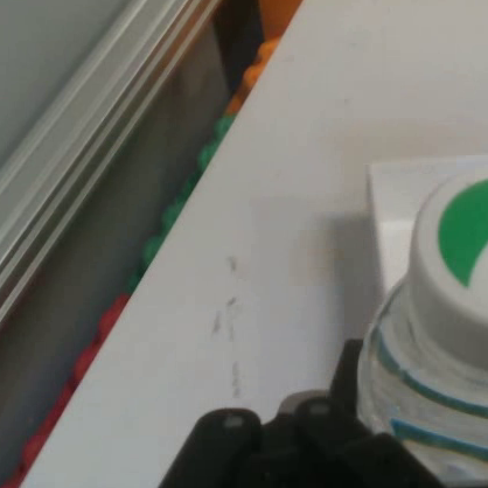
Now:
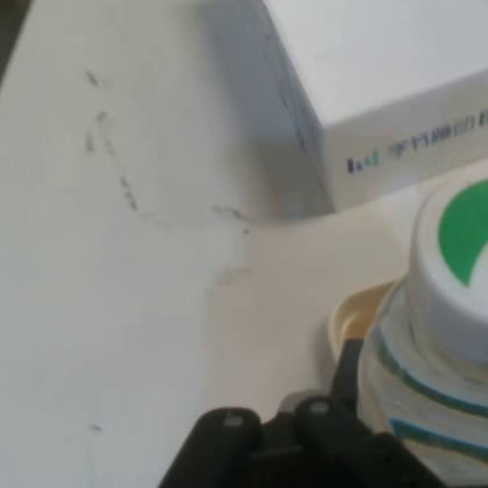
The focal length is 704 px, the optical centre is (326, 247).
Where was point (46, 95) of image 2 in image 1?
[194, 268]
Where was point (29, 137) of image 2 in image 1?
[172, 303]
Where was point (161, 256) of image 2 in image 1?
hidden
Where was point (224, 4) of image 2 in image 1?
[356, 224]
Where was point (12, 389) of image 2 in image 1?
out of view
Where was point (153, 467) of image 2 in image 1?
out of view
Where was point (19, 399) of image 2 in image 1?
out of view
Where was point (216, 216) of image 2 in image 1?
hidden
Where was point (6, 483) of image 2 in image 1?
out of view
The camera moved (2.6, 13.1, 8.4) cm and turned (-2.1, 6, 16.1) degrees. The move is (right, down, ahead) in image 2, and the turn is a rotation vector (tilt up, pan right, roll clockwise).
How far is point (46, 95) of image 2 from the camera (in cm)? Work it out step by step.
Same point in image 1: (194, 268)
Lens distortion: small
Corrected for the turn = (194, 268) rotated by (2.1, -6, -16.1) degrees = (125, 290)
Shift in y = 290 − 95 = 195 px
Pixels from centre = 290 − 247 = 43 px
Depth = (focal length × move down − pixels from centre × move ahead) ÷ shift = (704 × 13.1 − 43 × 8.4) ÷ 195 = (9222.4 − 361.2) ÷ 195 = 8861.2 ÷ 195 = 45.4 cm
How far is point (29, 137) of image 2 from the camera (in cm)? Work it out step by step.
Same point in image 1: (172, 303)
Lens distortion: small
Corrected for the turn = (172, 303) rotated by (2.1, -6, -16.1) degrees = (113, 331)
Shift in y = 331 − 137 = 194 px
Pixels from centre = 331 − 247 = 84 px
Depth = (focal length × move down − pixels from centre × move ahead) ÷ shift = (704 × 13.1 − 84 × 8.4) ÷ 194 = (9222.4 − 705.6) ÷ 194 = 8516.8 ÷ 194 = 43.9 cm
